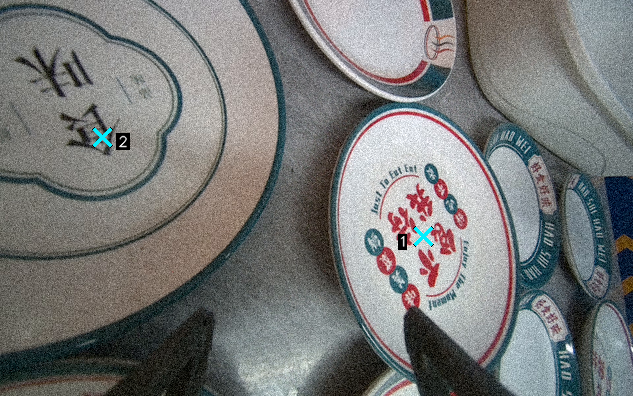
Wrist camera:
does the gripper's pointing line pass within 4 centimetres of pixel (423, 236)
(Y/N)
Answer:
N
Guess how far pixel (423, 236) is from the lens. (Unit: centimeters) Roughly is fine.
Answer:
19
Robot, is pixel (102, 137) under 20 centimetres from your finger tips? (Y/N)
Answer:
Y
